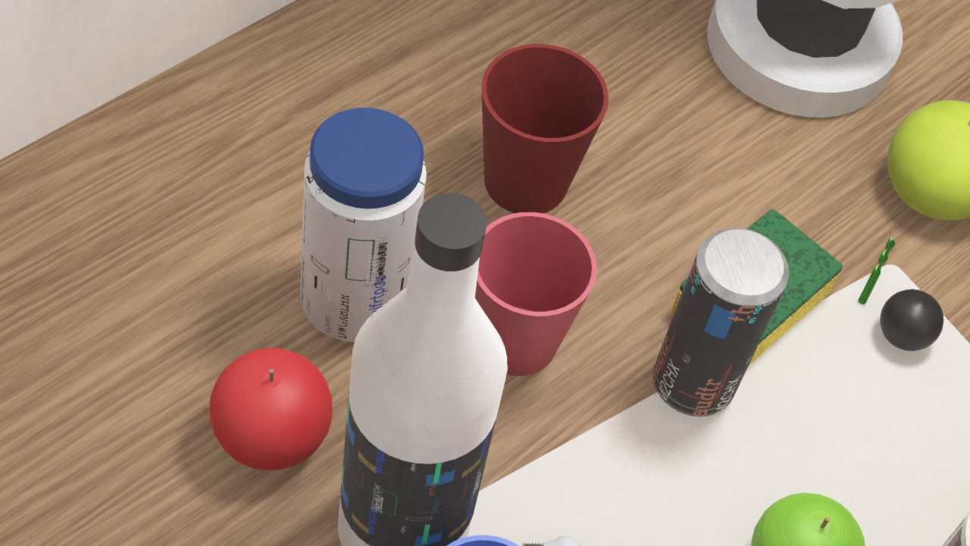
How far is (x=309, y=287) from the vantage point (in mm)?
979

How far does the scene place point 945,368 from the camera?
41.26 inches

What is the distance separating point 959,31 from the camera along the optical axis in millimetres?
1225

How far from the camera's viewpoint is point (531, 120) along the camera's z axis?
1.09 m

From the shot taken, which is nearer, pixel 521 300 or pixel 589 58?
pixel 521 300

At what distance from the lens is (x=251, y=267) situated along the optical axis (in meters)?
1.03

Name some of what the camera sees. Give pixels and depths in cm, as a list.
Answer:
- ball (912, 320): 102.3 cm
- jar (358, 217): 89.8 cm

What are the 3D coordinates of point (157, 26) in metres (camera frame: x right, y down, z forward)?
(-0.218, -0.164, 1.076)

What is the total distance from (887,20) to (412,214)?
17.52 inches

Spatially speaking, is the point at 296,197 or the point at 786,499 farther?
the point at 296,197

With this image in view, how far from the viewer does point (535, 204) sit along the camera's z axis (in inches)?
42.03

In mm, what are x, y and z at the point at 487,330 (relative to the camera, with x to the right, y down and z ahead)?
(1, 27, 767)

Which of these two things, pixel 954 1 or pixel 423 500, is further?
pixel 954 1

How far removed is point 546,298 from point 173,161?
10.49 inches

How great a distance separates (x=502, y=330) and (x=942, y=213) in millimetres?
330

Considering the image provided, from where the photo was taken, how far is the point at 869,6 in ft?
3.54

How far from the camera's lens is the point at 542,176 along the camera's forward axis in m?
1.03

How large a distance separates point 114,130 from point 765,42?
17.95 inches
